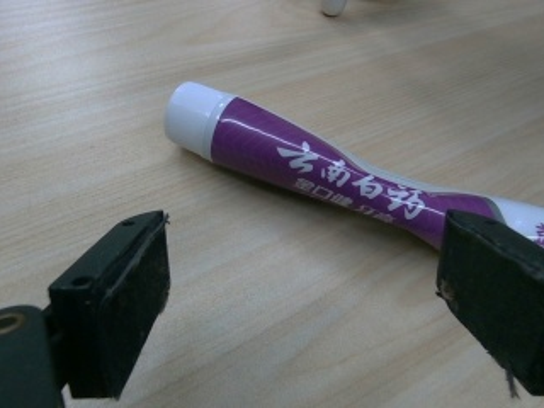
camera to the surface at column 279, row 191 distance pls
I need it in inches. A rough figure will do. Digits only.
6
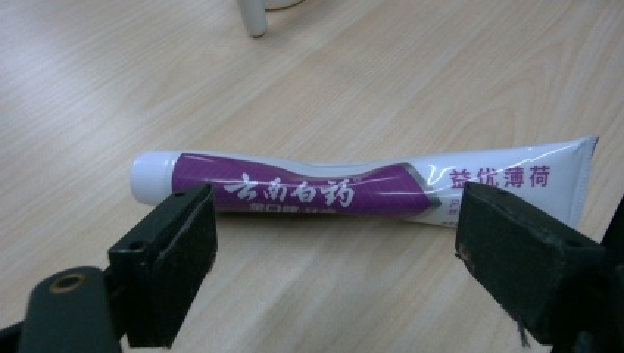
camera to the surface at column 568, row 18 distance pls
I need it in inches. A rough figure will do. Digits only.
9
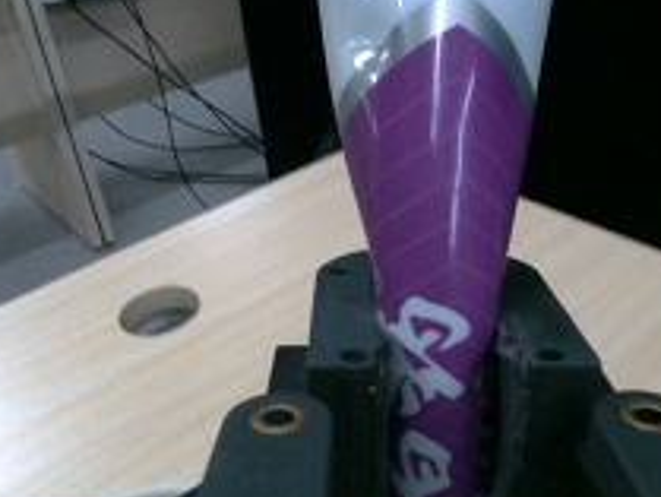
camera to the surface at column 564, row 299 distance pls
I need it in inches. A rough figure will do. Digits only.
15
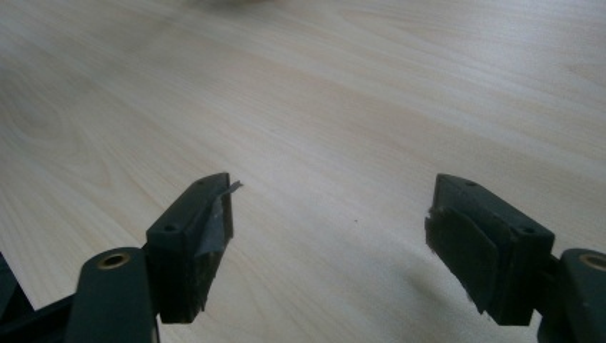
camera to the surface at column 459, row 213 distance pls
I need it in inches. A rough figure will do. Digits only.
3
